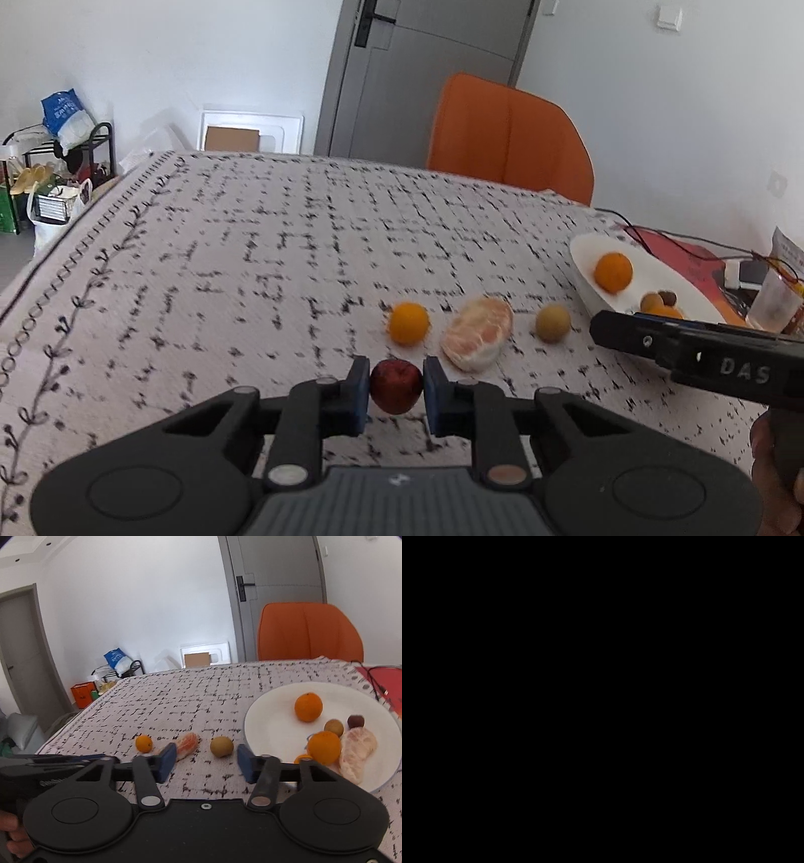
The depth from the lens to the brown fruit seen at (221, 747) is 0.7 feet.
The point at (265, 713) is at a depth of 0.8 feet.
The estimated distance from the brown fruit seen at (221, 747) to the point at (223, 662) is 5.1 feet.
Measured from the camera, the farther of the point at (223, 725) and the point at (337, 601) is the point at (337, 601).
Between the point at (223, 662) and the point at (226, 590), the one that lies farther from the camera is the point at (223, 662).
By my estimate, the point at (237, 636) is 5.2 feet from the camera.
